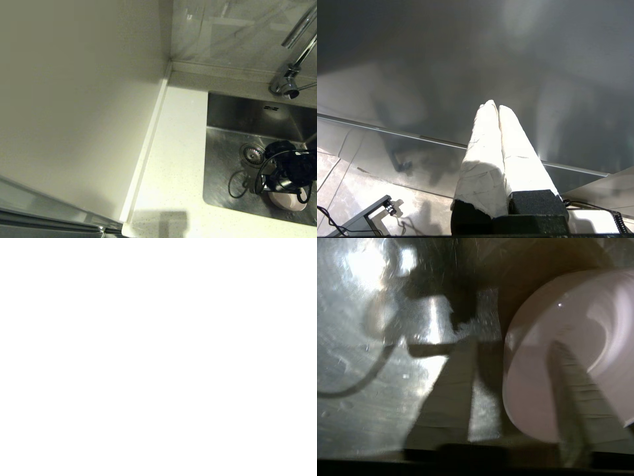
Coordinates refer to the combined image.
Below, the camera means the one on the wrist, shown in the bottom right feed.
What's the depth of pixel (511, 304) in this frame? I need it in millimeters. Around 146 millimeters.
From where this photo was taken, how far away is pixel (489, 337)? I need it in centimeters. Approximately 15.6 centimeters.
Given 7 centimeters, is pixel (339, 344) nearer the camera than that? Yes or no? No.
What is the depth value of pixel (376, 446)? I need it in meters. Around 0.187 meters.
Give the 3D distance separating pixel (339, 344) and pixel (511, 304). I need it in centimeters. Somewhere around 11.7 centimeters.
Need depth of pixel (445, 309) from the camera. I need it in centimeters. Depth: 14.2 centimeters.
